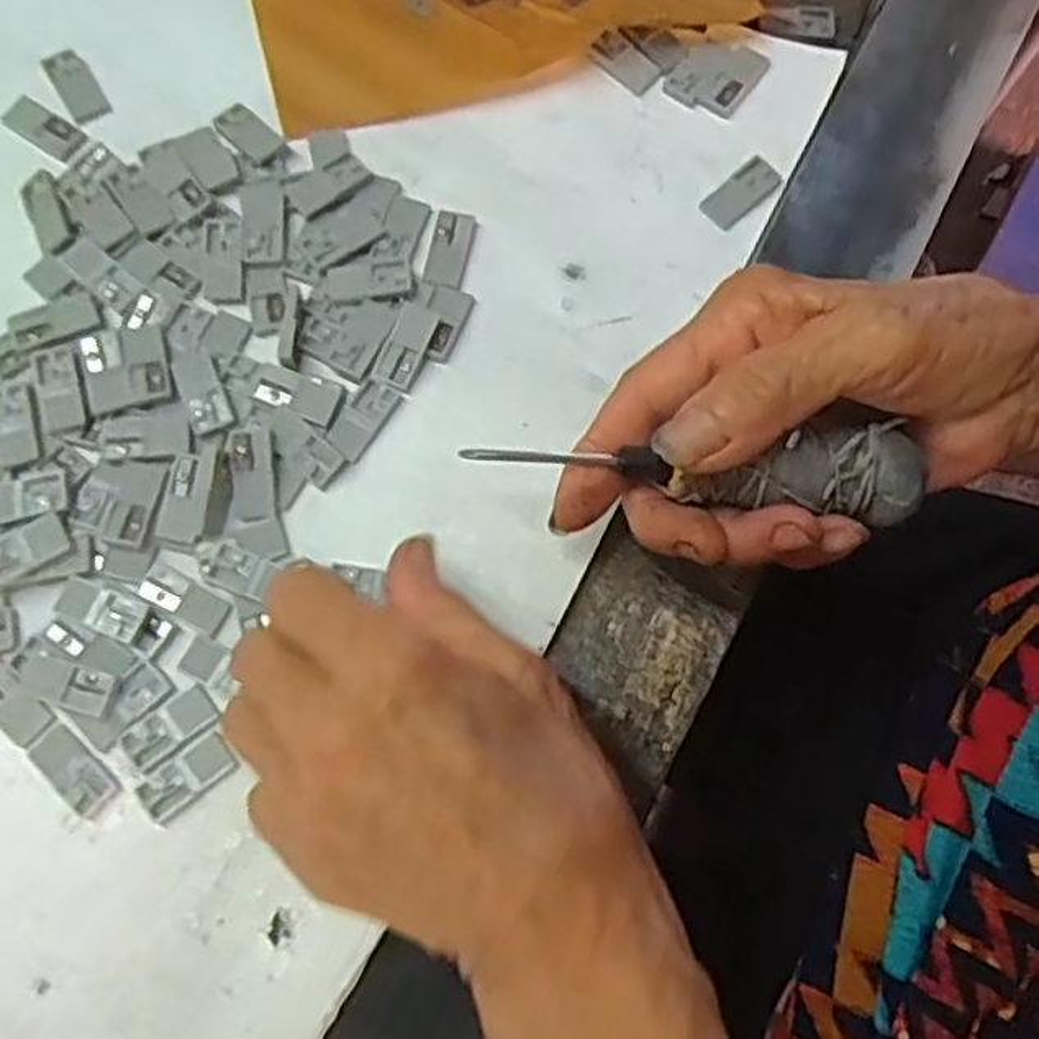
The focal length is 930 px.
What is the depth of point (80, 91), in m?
0.339
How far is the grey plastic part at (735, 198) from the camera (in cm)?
33.2
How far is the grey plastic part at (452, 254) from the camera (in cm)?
32.5
